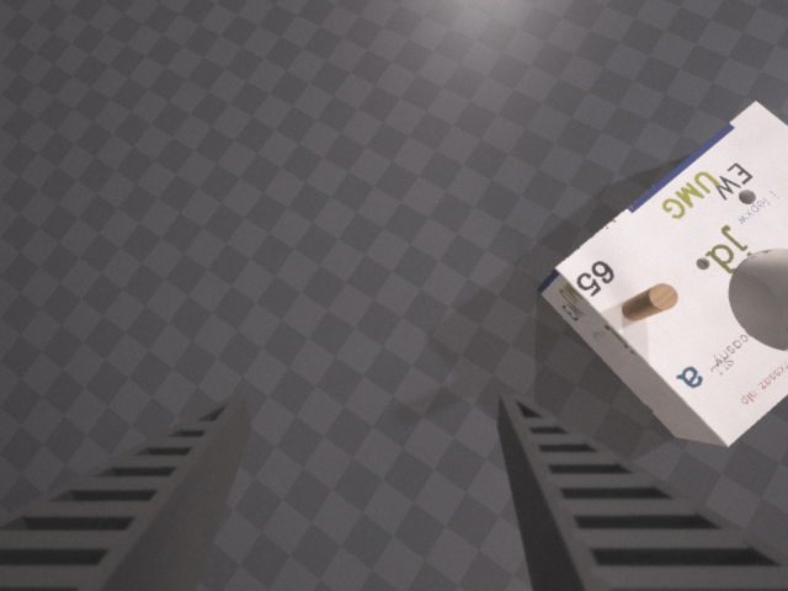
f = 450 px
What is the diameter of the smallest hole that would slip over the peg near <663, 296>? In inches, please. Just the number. 0.5
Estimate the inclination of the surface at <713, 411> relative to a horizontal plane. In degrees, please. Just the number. 0
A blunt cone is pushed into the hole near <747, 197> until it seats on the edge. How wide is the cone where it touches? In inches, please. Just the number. 0.3
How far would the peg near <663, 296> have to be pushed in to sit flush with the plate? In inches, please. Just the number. 1.3
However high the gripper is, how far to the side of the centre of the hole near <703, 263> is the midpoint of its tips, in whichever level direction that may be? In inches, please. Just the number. 6.5
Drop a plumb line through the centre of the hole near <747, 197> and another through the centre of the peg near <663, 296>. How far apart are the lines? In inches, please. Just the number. 3.3
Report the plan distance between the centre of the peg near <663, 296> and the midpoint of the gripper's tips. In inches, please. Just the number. 4.8
